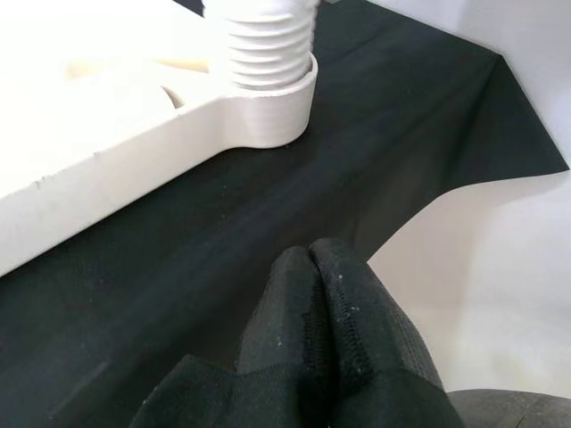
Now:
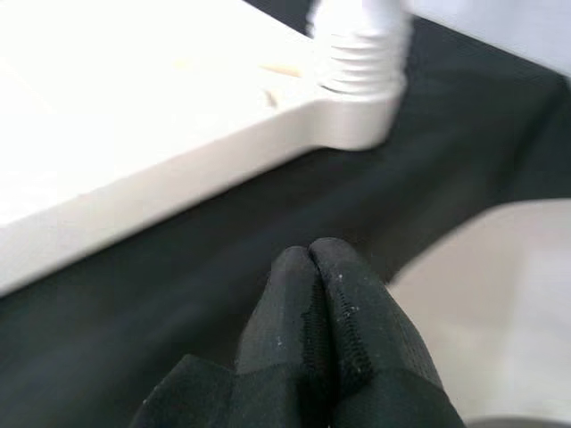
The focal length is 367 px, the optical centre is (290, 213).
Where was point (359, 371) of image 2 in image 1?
on the gripper
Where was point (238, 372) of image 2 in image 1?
on the gripper
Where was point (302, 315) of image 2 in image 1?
on the gripper
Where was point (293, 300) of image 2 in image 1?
on the gripper
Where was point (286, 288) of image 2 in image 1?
on the gripper
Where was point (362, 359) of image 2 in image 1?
on the gripper
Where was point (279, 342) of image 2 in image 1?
on the gripper
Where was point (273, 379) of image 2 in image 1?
on the gripper
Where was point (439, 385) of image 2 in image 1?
on the gripper
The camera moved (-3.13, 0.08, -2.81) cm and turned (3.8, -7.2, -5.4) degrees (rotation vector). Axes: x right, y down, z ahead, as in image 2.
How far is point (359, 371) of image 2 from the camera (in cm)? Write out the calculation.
Match in image 1: it moves with the camera, so can't triangulate
Depth ≈ 6.0 cm
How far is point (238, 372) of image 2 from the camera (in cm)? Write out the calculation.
Match in image 1: it moves with the camera, so can't triangulate
Depth ≈ 6.3 cm
